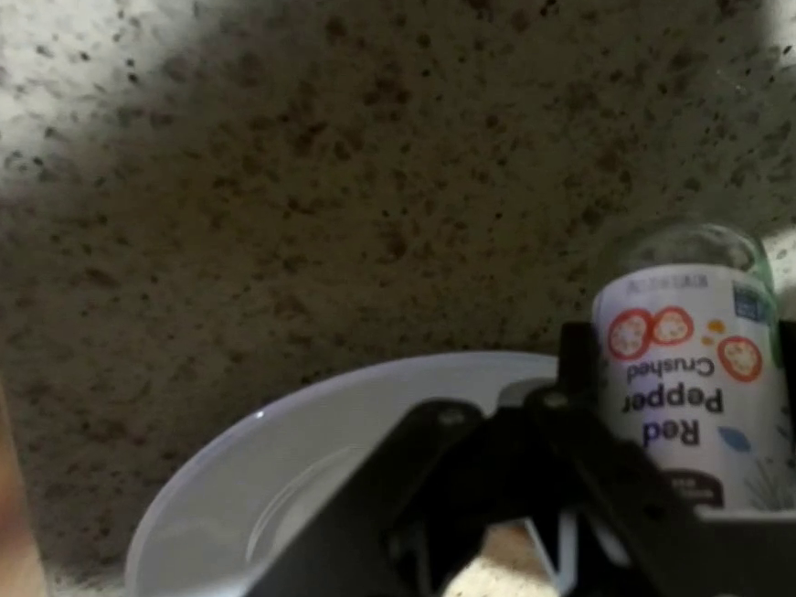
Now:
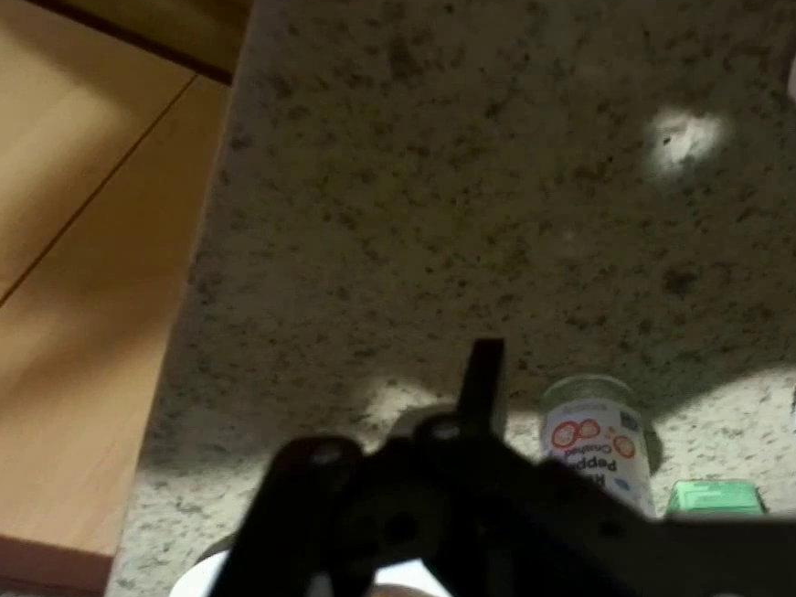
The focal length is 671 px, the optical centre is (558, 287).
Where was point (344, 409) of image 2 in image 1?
[292, 122]
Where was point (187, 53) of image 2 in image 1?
hidden
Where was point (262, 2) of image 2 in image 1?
out of view
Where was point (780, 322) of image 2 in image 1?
out of view
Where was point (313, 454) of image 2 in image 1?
on the gripper
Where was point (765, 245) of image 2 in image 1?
out of view
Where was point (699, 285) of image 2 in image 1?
out of view
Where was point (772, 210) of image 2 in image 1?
out of view
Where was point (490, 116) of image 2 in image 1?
out of view
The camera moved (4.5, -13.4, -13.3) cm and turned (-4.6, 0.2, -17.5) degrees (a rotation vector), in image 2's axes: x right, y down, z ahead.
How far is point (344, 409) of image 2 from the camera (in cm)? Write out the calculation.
In image 1: (292, 122)
Lens distortion: small
Corrected for the turn = (292, 122) rotated by (4.6, -0.2, 17.5) degrees = (354, -12)
Disparity in y = -12 − 409 = -421 px
Pixels from centre = -12 − 287 = -299 px
Depth = (focal length × move down − pixels from centre × move ahead) / disparity = (671 × (-13.4) − (-299) × (-13.3)) / (-421) = (-8991.4 − 3976.7) / (-421) = -12968.1 / (-421) = 30.8 cm
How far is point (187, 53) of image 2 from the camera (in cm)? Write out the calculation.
In image 1: hidden, so can't triangulate
Depth ≈ 96.3 cm
